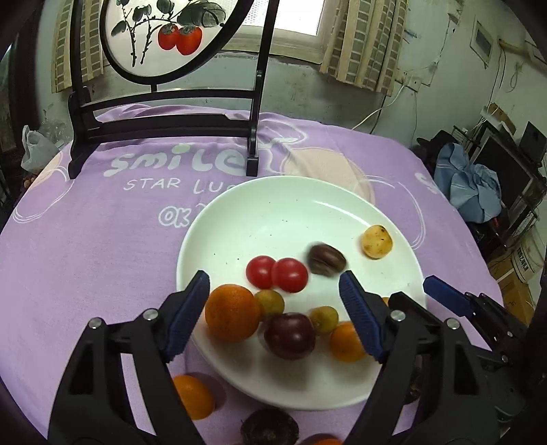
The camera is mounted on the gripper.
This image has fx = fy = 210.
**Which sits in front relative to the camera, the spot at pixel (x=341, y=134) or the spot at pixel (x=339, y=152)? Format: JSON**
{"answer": "spot at pixel (x=339, y=152)"}

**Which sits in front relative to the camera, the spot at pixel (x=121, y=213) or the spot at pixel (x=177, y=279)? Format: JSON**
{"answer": "spot at pixel (x=177, y=279)"}

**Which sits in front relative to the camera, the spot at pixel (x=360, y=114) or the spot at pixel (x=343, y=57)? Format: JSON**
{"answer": "spot at pixel (x=343, y=57)"}

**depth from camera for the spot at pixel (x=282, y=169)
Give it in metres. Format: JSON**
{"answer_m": 0.321}

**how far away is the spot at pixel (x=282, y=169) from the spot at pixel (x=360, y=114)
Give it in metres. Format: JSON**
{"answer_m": 0.841}

